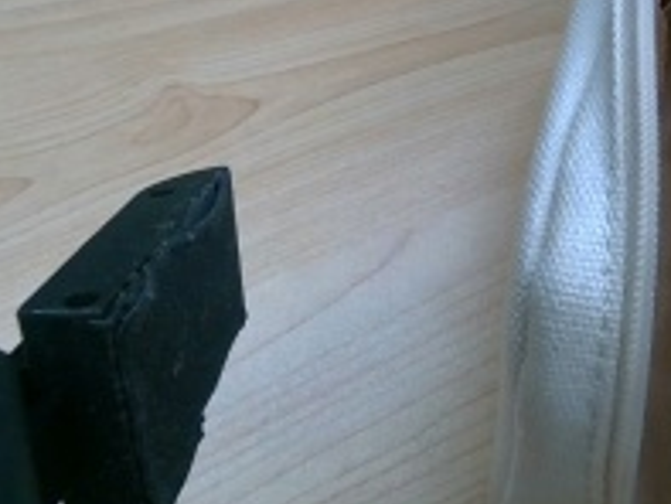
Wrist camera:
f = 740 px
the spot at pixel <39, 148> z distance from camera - 21.6 cm
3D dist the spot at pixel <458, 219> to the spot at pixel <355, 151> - 3.8 cm
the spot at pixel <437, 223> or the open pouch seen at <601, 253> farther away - the spot at pixel <437, 223>
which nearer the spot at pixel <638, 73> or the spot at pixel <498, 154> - the spot at pixel <638, 73>
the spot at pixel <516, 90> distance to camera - 24.2 cm
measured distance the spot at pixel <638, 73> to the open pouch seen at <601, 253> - 2.4 cm
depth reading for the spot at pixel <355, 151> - 22.1 cm
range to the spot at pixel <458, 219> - 20.9 cm
